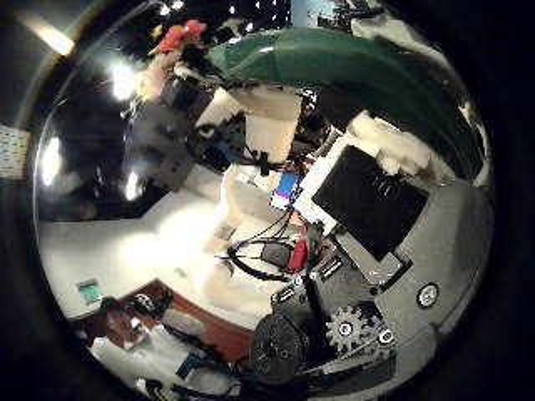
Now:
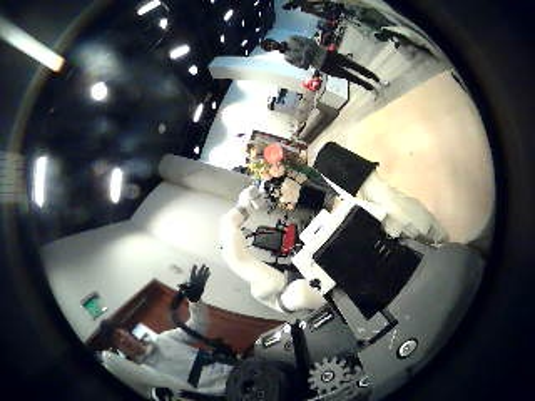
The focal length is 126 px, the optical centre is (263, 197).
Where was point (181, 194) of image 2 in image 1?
[195, 200]
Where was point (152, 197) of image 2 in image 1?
[166, 200]
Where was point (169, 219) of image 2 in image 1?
[180, 223]
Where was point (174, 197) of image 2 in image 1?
[188, 203]
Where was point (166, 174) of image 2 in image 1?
[182, 180]
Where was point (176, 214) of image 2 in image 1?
[187, 219]
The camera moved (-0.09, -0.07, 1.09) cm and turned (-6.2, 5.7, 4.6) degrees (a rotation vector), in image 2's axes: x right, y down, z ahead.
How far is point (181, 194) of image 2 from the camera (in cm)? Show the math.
Match in image 1: (195, 200)
Lens distortion: too large to triangulate
Estimated depth ≈ 260.1 cm
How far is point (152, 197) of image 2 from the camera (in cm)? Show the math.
Match in image 1: (166, 200)
Lens distortion: too large to triangulate
Estimated depth ≈ 224.8 cm
